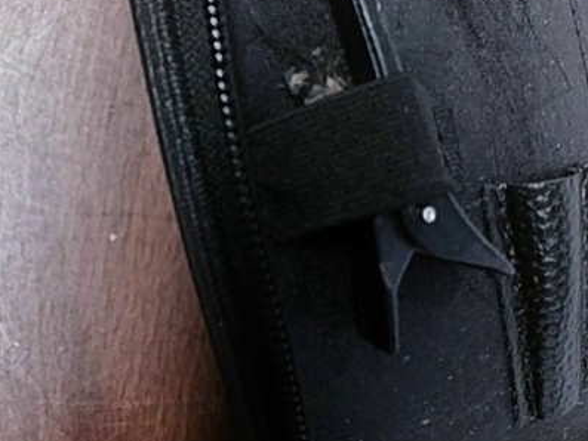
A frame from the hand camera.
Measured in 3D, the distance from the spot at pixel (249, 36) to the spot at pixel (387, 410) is 0.072 m.
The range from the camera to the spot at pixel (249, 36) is 0.076 m.
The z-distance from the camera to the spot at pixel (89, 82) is 0.074 m.
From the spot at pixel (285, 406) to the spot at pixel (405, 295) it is 0.029 m.
